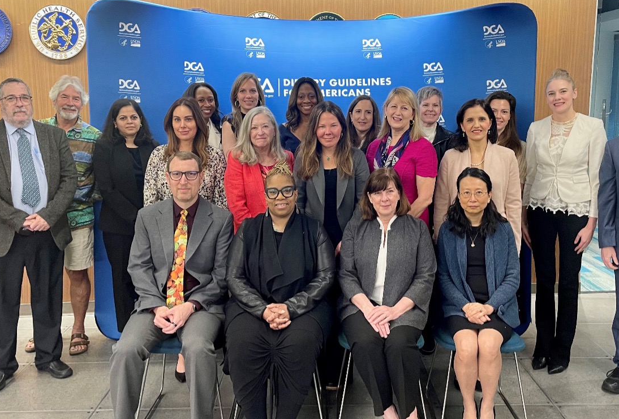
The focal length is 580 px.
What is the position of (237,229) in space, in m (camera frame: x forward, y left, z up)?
(3.29, 0.40, -0.11)

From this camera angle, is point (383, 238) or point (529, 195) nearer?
point (383, 238)

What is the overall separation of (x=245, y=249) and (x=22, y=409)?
1.58m

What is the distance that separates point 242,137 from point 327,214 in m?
0.66

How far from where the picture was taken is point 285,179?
2.92 metres

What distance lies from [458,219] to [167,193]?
1.68 meters

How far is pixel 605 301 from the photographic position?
16.6 ft

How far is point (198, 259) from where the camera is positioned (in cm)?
303

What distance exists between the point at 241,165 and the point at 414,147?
1.00 meters

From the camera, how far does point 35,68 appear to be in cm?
454

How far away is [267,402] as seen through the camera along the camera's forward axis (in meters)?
3.32

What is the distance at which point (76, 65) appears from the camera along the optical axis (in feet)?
15.0

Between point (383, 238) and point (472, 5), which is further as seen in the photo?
point (472, 5)

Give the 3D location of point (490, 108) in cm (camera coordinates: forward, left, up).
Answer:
(330, -103, 57)

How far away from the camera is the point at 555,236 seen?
356 centimetres

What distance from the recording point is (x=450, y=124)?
173 inches

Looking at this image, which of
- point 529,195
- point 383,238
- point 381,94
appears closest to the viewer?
point 383,238

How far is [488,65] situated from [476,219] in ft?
5.32

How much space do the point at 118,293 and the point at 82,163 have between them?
914 millimetres

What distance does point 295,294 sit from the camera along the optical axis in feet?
9.68

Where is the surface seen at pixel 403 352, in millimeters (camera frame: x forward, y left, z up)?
(2735, -444, -677)

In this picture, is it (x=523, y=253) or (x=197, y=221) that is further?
(x=523, y=253)

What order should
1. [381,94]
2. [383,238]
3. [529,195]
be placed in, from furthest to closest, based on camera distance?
[381,94]
[529,195]
[383,238]
